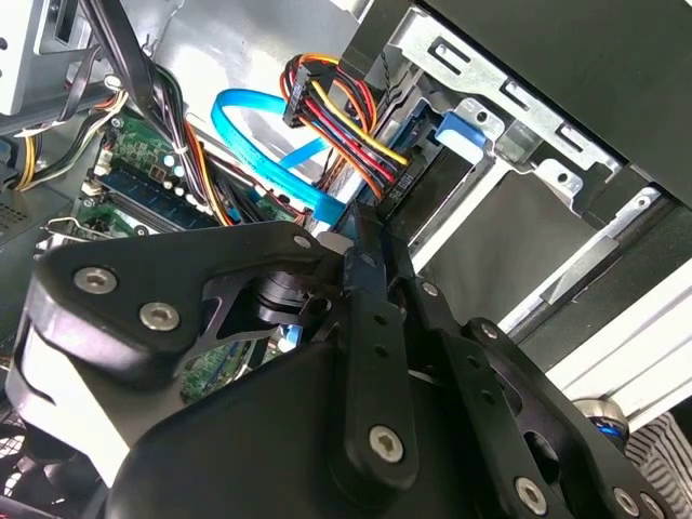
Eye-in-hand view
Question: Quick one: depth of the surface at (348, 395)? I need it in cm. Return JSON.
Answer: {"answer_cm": 6.8}

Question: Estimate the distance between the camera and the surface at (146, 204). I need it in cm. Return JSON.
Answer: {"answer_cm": 29.1}

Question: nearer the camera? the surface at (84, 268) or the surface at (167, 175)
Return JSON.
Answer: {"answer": "surface at (84, 268)"}

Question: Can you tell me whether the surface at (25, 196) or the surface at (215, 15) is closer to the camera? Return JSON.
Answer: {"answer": "surface at (215, 15)"}

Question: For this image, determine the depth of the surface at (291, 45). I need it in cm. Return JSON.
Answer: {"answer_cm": 27.8}

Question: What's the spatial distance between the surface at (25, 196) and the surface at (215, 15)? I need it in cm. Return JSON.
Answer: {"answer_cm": 19.4}

